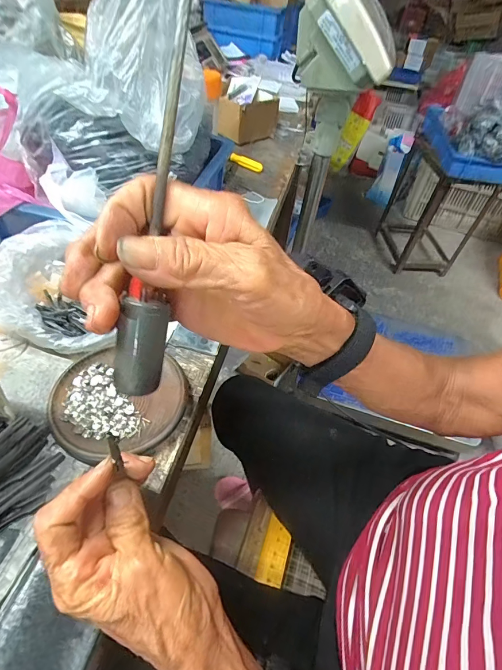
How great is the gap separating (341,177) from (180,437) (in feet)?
7.211

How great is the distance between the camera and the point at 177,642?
0.175 m

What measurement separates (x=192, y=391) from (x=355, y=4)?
0.525 meters

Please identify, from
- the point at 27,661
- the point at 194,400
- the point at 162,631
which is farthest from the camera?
the point at 194,400

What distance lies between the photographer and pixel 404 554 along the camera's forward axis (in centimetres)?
26.8

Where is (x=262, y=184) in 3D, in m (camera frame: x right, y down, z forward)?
(0.020, -0.263, 0.620)

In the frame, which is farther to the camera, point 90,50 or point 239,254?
point 90,50

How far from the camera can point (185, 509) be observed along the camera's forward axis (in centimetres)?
85.3

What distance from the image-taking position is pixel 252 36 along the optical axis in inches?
47.84

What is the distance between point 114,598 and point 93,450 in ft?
0.400

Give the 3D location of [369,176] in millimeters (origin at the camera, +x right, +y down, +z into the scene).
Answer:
(728, -971, 2182)

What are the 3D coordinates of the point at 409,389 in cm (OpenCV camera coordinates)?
(12.2, 4.2, 27.5)

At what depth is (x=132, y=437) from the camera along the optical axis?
0.969ft

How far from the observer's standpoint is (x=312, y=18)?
48.3 cm

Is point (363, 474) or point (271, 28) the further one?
point (271, 28)

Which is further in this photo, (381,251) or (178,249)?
(381,251)

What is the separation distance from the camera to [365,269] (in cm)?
162.3

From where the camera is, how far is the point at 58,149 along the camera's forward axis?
0.390m

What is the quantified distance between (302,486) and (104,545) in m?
0.306

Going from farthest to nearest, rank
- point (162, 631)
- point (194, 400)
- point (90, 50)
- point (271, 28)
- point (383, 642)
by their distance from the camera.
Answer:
point (271, 28) > point (90, 50) > point (194, 400) > point (383, 642) > point (162, 631)

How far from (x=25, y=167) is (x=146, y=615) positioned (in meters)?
0.464

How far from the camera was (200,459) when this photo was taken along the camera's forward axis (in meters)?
0.892

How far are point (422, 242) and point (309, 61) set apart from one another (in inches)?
52.34
